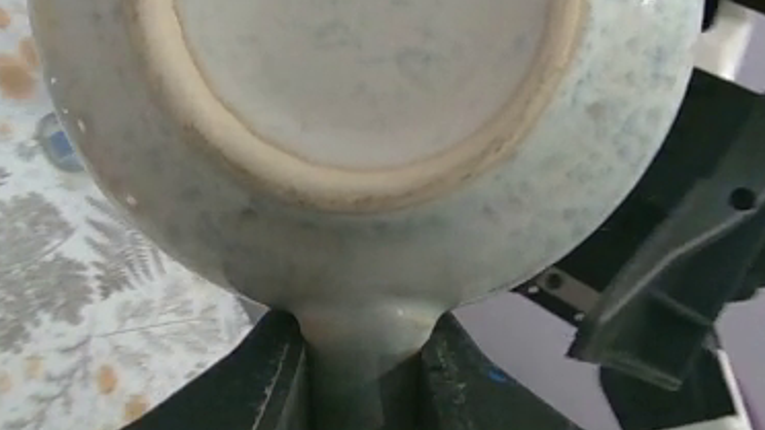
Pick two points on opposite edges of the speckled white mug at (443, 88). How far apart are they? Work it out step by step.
Real size ≈ 7.8 cm
Endpoints: (50, 88), (683, 88)
Size in the image = 683 - 50 = 633 px
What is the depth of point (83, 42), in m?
0.10
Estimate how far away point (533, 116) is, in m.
0.09
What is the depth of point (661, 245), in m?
0.23
